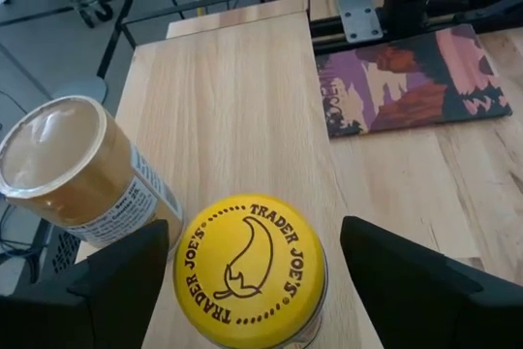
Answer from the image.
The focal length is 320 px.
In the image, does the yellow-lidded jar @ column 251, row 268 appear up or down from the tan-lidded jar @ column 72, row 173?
Down

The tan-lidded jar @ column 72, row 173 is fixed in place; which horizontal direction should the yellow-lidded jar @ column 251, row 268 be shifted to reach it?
Left

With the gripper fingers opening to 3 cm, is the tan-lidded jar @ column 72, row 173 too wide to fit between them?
Yes

